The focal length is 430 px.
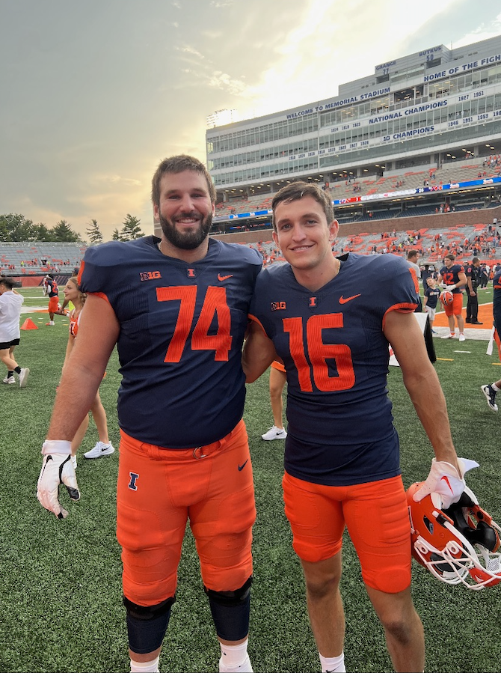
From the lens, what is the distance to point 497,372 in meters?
7.46

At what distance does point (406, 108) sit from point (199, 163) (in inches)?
2539

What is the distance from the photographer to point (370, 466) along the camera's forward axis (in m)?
1.78

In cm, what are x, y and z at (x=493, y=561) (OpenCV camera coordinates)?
(94, 87, 168)

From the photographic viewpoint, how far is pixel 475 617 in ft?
7.70

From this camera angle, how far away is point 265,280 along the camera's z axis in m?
2.05

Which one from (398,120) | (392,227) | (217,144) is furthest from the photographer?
(217,144)

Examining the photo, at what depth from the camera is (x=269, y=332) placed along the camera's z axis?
6.59 ft

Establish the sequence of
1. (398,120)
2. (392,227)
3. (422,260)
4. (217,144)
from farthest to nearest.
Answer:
(217,144) → (398,120) → (392,227) → (422,260)

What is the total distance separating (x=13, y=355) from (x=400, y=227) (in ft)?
146

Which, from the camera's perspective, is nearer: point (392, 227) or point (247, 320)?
point (247, 320)

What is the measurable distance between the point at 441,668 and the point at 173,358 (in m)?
1.94

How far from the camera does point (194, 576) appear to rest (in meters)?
2.75

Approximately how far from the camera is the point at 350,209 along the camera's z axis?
5809cm

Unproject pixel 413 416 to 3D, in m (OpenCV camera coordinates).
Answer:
(2.08, 1.02, 5.51)

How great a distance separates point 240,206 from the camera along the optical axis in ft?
214

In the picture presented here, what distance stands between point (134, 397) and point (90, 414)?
4.49 m

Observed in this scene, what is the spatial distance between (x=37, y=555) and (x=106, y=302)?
214cm

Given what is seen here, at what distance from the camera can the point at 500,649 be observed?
2135 millimetres

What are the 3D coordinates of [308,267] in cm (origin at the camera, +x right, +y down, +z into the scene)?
(25, -30, 188)

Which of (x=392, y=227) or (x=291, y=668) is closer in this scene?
(x=291, y=668)

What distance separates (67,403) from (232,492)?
0.82 m
